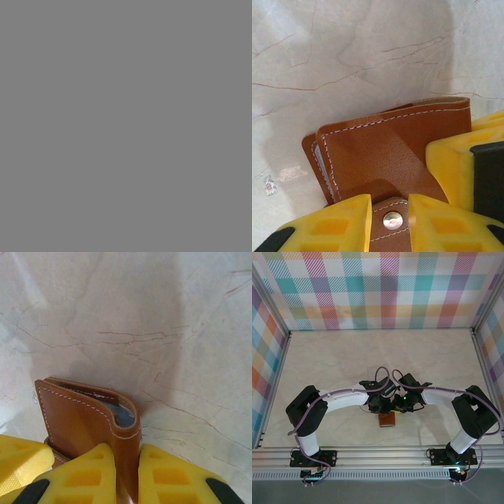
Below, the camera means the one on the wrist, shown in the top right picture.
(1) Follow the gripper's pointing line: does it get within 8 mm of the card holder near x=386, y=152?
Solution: nope
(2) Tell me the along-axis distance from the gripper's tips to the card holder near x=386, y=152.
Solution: 0.011 m
